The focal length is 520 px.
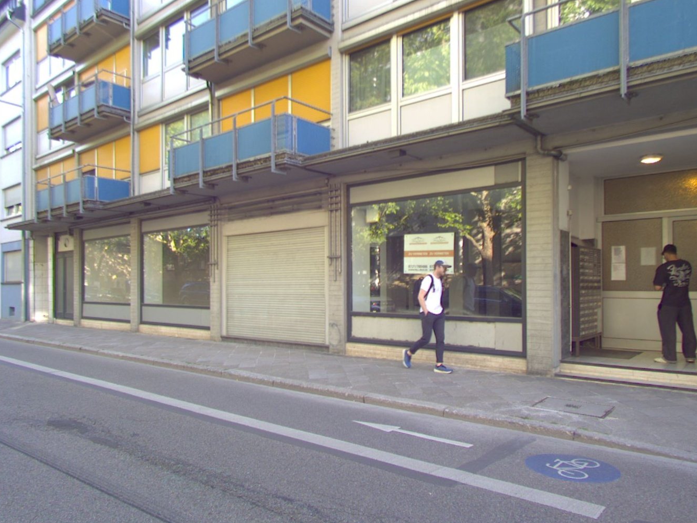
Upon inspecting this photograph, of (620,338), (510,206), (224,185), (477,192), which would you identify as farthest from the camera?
(224,185)

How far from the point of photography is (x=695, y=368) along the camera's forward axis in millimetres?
7875

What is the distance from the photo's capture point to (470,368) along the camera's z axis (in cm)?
872

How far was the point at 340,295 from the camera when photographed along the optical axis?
10.4 m

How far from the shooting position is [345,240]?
1048 cm

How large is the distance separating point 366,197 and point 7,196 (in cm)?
1998

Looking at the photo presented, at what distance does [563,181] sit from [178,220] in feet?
32.7

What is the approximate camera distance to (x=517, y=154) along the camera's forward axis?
27.6 ft

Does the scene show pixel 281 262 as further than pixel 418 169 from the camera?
Yes

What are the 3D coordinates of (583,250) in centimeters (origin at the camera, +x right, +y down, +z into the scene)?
(375, -16, 859)

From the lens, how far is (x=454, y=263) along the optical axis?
358 inches

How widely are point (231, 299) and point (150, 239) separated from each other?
15.2 ft

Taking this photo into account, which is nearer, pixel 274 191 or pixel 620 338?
pixel 620 338

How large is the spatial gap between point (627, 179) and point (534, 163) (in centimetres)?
264

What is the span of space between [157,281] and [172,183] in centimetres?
321

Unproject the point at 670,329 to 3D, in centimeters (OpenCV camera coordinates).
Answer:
(470, 98, 789)

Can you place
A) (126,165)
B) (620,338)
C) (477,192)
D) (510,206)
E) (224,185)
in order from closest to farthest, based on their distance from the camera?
(477,192)
(620,338)
(510,206)
(224,185)
(126,165)

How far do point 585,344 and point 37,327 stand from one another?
18.2 m

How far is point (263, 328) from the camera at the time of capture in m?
12.0

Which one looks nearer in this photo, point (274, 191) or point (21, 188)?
point (274, 191)

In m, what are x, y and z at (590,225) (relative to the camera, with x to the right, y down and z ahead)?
(4.39, -0.64, 9.80)

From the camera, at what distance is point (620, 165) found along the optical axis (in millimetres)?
9168

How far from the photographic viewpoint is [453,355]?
8.96m
